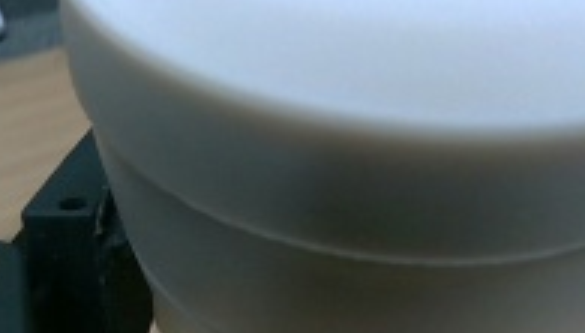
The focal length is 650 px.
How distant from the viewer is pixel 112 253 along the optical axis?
81mm

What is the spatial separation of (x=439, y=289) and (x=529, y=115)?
18mm

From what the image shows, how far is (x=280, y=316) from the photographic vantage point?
6.3 cm

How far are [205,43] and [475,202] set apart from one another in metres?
0.025

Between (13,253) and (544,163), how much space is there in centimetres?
5.8

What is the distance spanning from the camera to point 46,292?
80mm

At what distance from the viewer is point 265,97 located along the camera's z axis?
49mm

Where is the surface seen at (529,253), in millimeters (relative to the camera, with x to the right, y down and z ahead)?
(20, 7, 55)

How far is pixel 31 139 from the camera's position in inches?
12.19

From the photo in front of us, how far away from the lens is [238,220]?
57mm

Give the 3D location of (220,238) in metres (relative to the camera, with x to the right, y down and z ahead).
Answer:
(-0.006, 0.006, 0.059)

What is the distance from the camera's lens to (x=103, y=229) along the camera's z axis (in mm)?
81

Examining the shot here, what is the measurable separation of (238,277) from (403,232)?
1.7 cm

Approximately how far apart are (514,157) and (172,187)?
0.097ft

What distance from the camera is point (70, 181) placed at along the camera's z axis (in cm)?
8.5

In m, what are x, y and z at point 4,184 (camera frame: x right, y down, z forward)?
(-0.127, 0.008, 0.291)

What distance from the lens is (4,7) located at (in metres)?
1.612

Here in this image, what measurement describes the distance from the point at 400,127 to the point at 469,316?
22 millimetres
